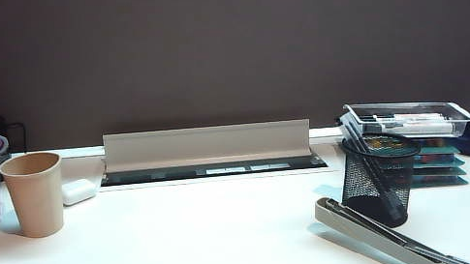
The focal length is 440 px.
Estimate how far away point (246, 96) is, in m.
0.792
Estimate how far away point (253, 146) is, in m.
0.787
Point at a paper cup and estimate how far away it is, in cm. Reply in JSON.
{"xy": [42, 207], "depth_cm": 54.4}
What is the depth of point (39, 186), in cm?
52.9
